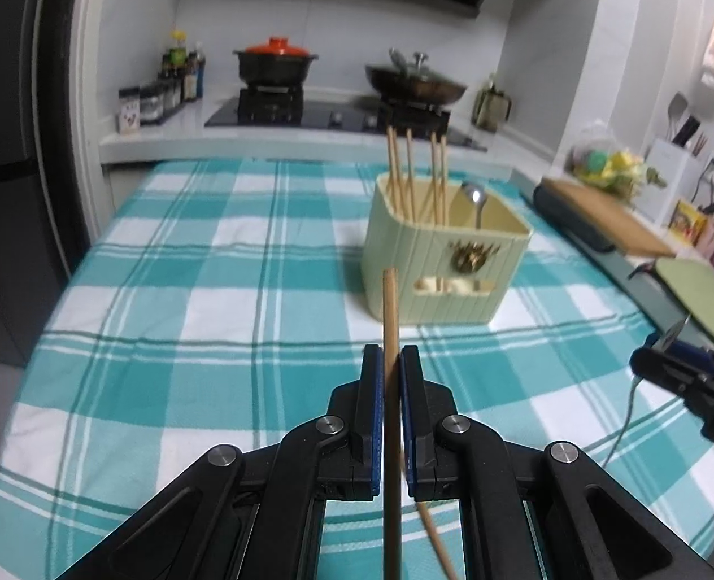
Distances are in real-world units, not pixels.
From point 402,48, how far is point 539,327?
1133 mm

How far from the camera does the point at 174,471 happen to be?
21.3 cm

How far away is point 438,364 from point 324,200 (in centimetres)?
36.5

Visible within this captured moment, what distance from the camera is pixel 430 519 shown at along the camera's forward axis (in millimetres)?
212

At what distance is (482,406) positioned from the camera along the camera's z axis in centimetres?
30.3

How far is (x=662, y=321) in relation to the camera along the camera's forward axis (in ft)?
1.32

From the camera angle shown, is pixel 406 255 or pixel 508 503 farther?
pixel 406 255

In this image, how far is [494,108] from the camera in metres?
1.10

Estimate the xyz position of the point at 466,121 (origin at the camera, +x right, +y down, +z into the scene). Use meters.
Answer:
(0.433, -0.674, 1.233)

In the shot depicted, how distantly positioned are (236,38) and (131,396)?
118.6 cm

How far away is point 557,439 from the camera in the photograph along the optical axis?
0.27 metres

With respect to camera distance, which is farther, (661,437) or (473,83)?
(473,83)

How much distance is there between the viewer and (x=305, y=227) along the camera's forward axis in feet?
1.67

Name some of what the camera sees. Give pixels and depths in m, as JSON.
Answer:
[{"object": "wooden chopstick", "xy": [391, 312], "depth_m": 0.143}, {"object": "cream utensil holder", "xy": [435, 266], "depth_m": 0.329}]

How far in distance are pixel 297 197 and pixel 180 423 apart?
430mm

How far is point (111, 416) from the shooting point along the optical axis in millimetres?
231

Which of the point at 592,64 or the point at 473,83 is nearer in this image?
the point at 592,64

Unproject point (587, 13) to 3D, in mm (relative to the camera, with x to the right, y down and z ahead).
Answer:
(670, -818, 614)
